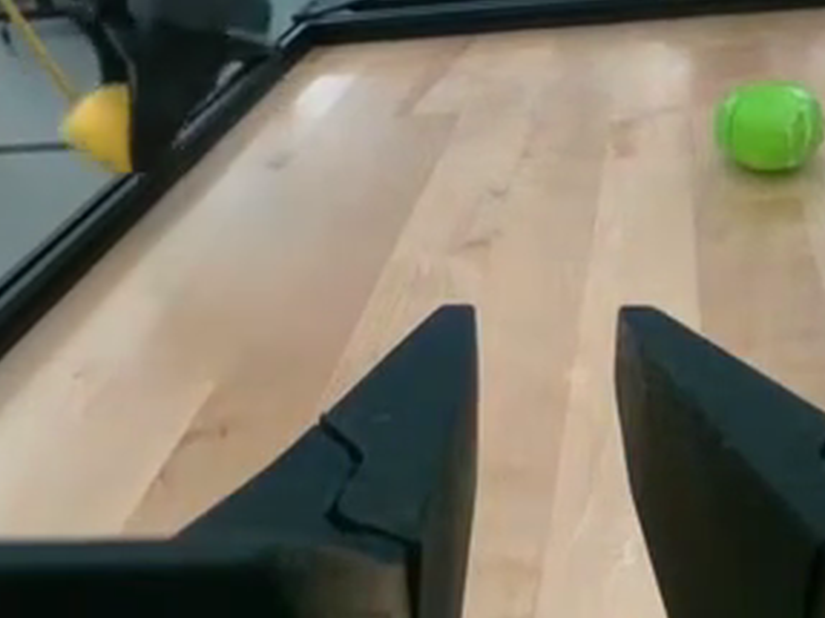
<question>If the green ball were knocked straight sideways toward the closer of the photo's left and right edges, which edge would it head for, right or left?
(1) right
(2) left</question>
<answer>1</answer>
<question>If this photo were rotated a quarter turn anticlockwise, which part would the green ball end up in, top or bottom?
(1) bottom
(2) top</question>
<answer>2</answer>
